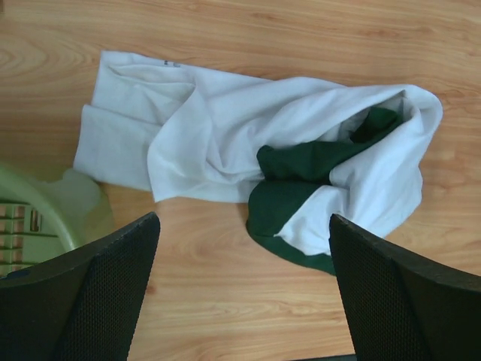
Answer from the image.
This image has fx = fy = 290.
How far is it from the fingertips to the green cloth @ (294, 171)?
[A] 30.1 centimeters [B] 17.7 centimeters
[B] 17.7 centimeters
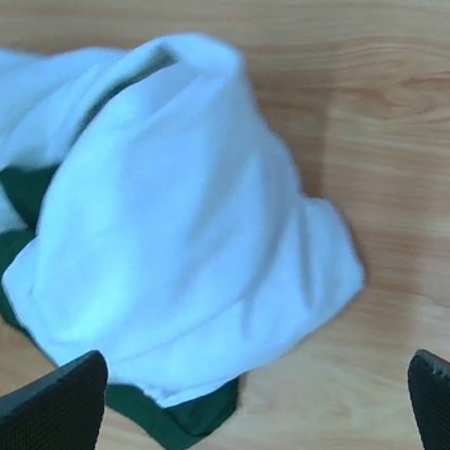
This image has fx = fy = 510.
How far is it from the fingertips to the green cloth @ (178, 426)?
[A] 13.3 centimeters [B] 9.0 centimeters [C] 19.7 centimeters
[C] 19.7 centimeters
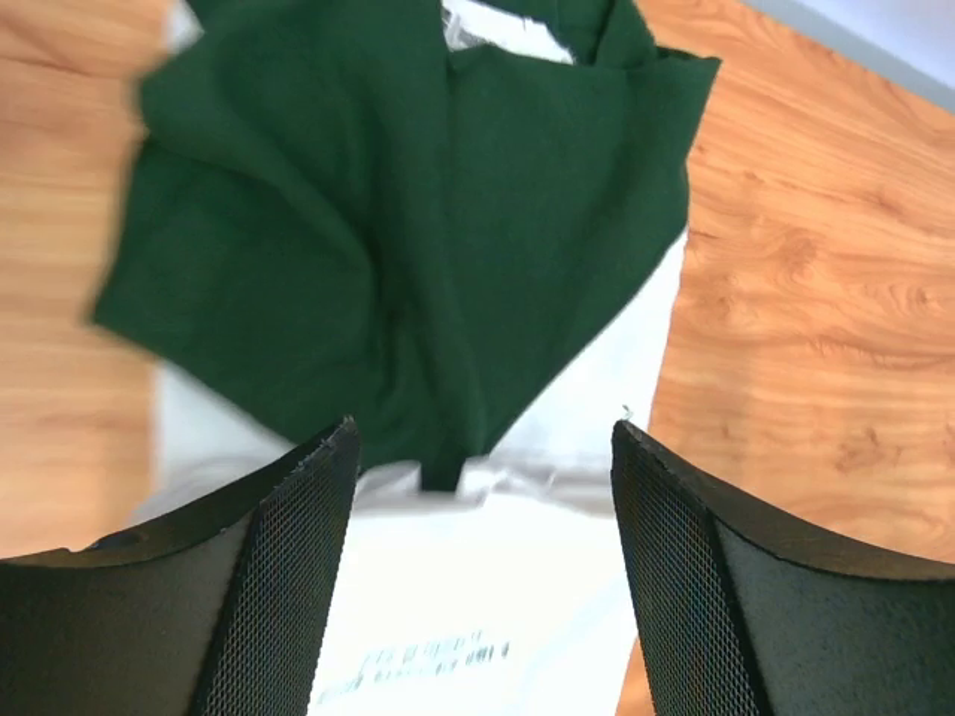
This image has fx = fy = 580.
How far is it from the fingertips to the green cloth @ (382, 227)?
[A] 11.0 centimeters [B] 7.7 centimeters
[A] 11.0 centimeters
